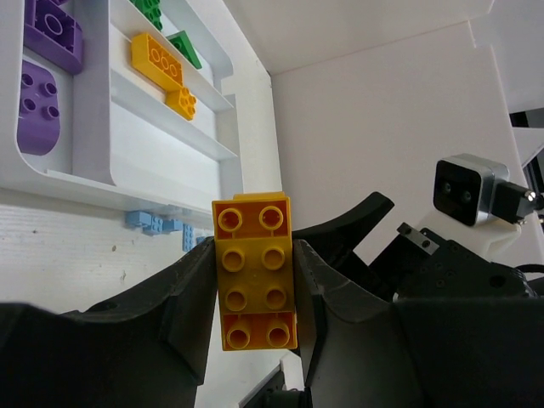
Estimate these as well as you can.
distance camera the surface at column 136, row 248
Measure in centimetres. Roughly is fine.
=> ~31 cm
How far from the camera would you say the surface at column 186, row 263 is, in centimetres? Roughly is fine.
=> ~11 cm
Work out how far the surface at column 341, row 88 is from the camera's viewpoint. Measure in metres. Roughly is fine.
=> ~0.88 m
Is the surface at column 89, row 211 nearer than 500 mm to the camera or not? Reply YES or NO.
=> YES
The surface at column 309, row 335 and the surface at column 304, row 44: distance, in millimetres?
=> ~871 mm
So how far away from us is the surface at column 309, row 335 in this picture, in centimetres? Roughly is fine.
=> ~9 cm
